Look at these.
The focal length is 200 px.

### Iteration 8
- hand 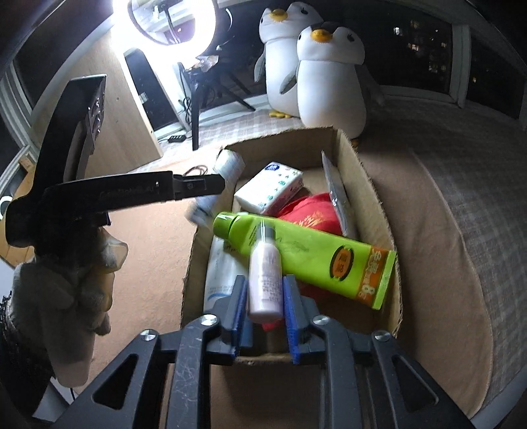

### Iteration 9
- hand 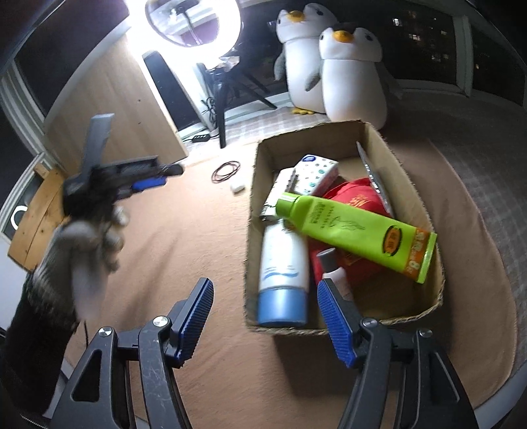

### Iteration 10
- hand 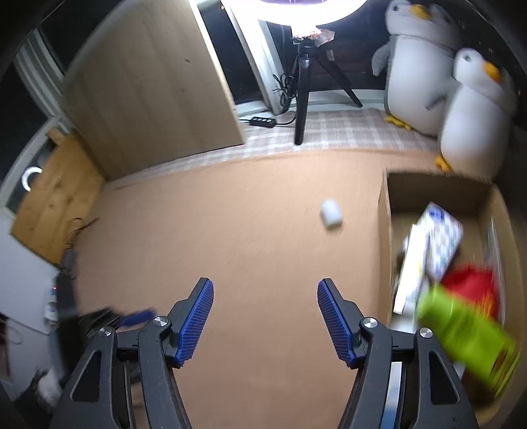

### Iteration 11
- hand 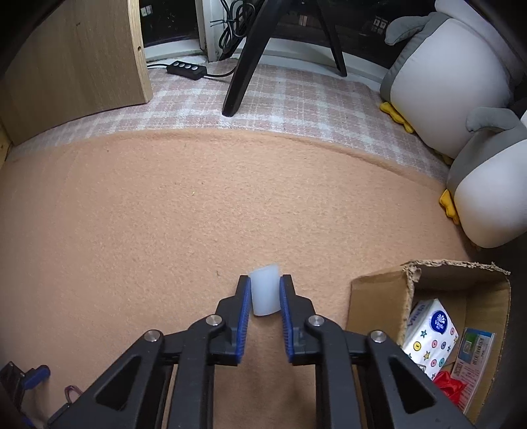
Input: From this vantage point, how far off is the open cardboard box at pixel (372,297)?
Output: 9.9 cm.
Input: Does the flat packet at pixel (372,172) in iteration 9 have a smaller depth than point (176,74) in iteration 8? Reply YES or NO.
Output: YES.
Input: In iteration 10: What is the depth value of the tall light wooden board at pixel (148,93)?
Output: 31.3 cm.
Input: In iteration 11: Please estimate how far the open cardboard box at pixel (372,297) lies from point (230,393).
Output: 11.4 cm.
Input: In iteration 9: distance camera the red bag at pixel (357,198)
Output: 19.0 cm.
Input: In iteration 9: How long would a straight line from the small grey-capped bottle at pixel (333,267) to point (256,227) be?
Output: 9.2 cm.
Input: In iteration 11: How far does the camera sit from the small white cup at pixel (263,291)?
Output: 11.9 cm.
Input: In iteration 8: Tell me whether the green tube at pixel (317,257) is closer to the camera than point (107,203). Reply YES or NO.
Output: NO.
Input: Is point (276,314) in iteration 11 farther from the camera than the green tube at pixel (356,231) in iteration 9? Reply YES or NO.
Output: NO.
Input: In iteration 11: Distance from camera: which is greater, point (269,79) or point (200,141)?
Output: Point (269,79).
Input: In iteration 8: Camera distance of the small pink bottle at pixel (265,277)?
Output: 11.1 cm.
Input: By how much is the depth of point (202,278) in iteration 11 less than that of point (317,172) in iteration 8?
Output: 14.6 cm.
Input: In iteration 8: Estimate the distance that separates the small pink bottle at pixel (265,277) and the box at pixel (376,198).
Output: 12.5 cm.
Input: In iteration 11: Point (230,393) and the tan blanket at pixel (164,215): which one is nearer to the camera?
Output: Point (230,393).
